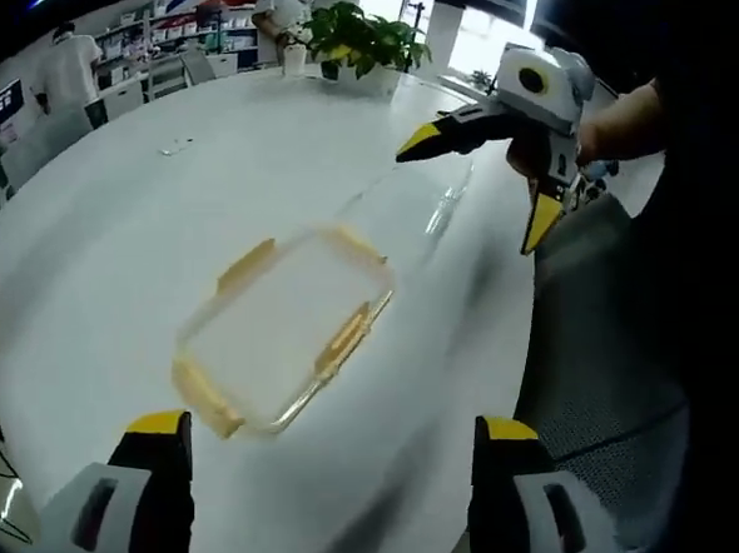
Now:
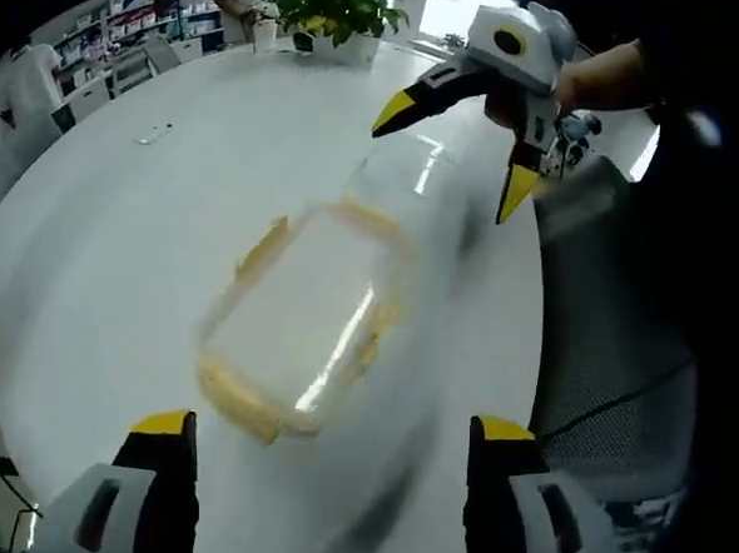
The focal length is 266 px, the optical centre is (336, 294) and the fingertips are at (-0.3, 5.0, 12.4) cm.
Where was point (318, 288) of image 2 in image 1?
[298, 306]
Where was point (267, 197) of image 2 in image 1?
[274, 217]
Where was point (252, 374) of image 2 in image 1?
[222, 375]
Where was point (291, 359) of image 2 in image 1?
[263, 370]
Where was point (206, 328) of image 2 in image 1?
[186, 332]
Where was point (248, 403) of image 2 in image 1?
[215, 400]
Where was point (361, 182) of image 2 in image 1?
[354, 213]
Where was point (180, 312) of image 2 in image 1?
[169, 314]
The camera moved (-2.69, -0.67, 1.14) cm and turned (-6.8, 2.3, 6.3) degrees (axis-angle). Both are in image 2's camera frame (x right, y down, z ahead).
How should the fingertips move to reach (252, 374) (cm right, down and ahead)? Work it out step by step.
Match in image 1: (222, 375)
Lens distortion: too large to triangulate
Estimated depth ≈ 16.7 cm
Right of the camera ≈ -5.7 cm
Down from the camera ≈ 5.4 cm
Offset = (right, down, depth) − fingertips = (-5.7, 5.4, 16.7) − (-0.3, 5.0, 12.4) = (-5.4, 0.4, 4.3) cm
Between the fingers? no
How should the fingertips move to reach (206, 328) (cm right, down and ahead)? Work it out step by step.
Match in image 1: (186, 332)
Lens distortion: too large to triangulate
Estimated depth ≈ 17.7 cm
Right of the camera ≈ -9.5 cm
Down from the camera ≈ 2.5 cm
Offset = (right, down, depth) − fingertips = (-9.5, 2.5, 17.7) − (-0.3, 5.0, 12.4) = (-9.2, -2.5, 5.3) cm
Between the fingers? no
